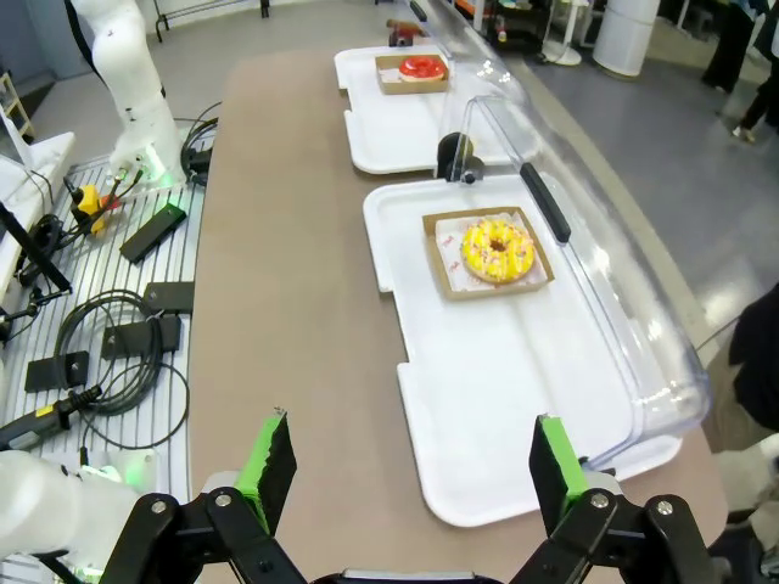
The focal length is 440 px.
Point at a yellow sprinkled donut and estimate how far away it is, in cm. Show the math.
Pixel: (499, 252)
Edges: (461, 251), (533, 251)
Size in the image = 533 - 461 = 72 px
True size: about 9.3 cm
Depth = focal length * true size / size in the image = 440 * 9.3 / 72 = 56.8 cm
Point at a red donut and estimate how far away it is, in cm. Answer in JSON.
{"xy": [418, 67], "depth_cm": 81.2}
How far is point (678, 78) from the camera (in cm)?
282.3
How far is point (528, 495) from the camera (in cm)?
39.6
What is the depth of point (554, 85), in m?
2.505
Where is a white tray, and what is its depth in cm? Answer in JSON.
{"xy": [493, 364], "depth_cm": 48.8}
